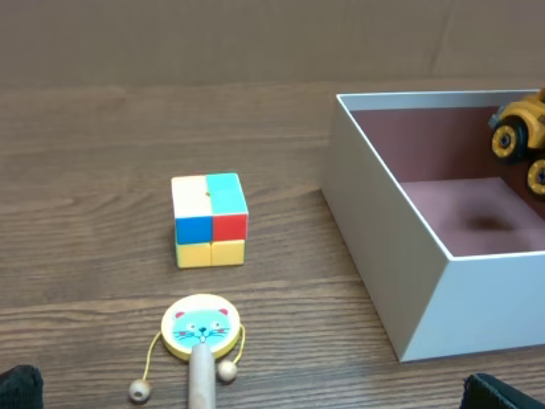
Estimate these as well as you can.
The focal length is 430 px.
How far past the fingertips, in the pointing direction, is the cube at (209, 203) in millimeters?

207 millimetres

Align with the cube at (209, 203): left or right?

left

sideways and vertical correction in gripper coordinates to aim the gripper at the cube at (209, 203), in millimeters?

left: 30 millimetres and down: 38 millimetres

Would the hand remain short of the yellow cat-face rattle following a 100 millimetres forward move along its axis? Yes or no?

yes

